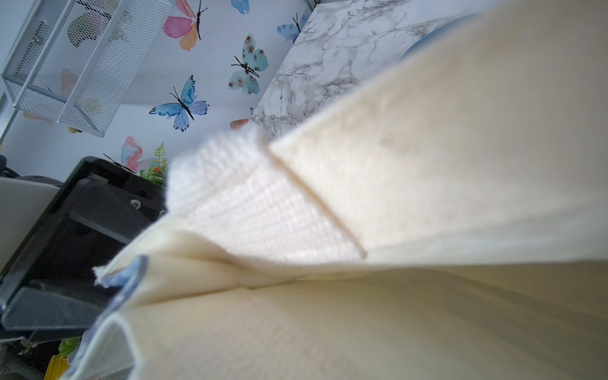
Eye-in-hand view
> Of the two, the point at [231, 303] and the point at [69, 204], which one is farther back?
point at [69, 204]
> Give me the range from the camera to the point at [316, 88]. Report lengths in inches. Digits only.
19.2
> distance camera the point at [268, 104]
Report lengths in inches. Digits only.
23.0
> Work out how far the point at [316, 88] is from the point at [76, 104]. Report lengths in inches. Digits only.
17.1
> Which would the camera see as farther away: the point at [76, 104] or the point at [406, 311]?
point at [76, 104]
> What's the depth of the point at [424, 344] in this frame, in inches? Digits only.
2.6
